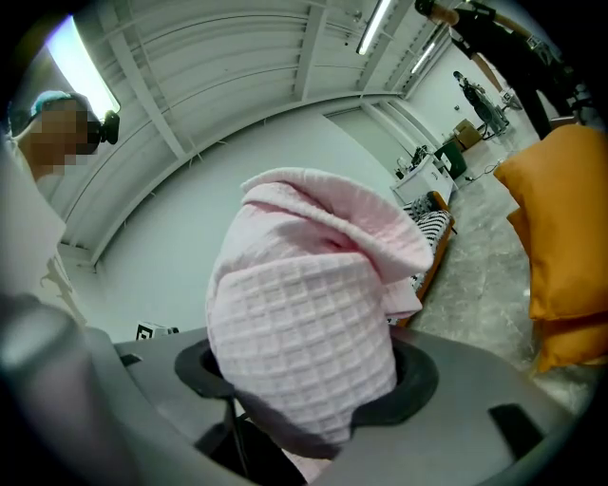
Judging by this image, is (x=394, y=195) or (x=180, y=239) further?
(x=394, y=195)

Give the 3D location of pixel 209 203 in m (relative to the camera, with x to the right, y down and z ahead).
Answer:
(-0.975, -0.428, 1.259)

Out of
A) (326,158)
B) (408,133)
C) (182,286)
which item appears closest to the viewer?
(182,286)

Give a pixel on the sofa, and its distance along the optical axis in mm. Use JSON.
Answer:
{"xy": [432, 225], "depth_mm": 960}

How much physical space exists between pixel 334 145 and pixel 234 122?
1.300 m

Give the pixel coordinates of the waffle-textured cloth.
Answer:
[304,314]

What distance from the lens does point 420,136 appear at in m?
2.243

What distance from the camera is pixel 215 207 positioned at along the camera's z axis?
126.6 cm

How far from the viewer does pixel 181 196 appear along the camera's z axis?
1.204 meters

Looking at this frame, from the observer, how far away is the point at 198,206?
4.027 feet

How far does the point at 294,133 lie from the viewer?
1.614m

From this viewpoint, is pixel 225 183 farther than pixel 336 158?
No

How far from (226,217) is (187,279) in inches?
27.33

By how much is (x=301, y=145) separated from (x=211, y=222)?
139.3cm

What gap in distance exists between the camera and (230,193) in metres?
1.323

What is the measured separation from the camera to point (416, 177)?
1.353 m

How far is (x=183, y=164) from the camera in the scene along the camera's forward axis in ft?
4.180

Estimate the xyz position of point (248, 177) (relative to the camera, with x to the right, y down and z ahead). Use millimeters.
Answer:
(-619, -740, 1392)

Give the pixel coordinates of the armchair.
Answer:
[560, 237]

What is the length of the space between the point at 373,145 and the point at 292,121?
1425mm
